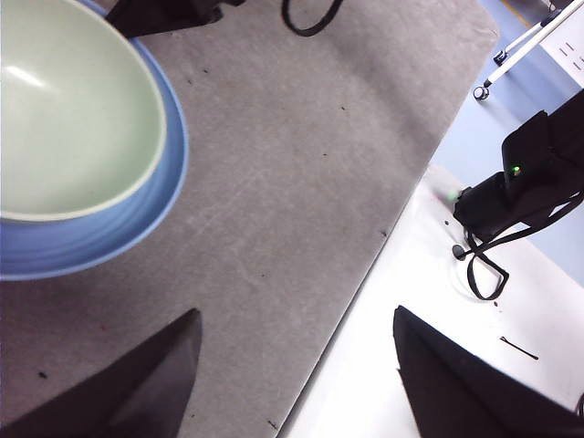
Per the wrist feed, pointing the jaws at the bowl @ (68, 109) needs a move up.
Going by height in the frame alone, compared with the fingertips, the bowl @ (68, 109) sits higher.
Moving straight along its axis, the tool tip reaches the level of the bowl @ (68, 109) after 180 millimetres.
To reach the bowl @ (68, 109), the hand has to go left.
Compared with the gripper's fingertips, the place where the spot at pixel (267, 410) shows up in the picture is lower.
